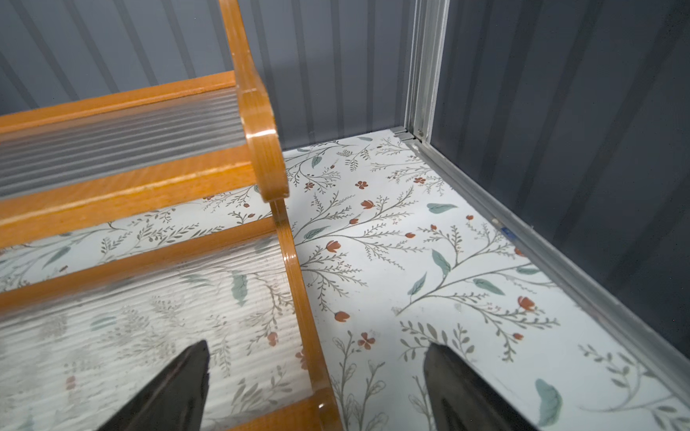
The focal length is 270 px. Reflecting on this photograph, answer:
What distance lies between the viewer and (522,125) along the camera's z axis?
330 millimetres

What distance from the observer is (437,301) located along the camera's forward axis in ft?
0.76

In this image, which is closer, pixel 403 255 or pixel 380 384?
pixel 380 384

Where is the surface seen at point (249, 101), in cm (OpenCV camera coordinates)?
(-4.2, -4.6, 11.1)

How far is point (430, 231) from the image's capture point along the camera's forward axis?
0.29m

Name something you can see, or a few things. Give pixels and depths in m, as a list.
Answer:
- orange-brown three-tier shelf [109,197]: 0.113 m

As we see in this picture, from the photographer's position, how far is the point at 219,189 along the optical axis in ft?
0.42

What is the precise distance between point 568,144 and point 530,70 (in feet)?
0.28

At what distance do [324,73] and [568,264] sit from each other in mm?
395

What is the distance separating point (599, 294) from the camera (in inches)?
9.60

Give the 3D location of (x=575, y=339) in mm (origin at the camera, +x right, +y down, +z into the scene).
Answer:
(164, 83, 210)

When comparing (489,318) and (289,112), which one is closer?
(489,318)

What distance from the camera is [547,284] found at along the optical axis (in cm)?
24.4

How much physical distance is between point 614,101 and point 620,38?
4.5cm

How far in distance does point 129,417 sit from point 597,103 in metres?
0.37

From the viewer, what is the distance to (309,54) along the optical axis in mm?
415

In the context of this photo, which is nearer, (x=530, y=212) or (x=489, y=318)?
(x=489, y=318)

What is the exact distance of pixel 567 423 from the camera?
17.2 cm
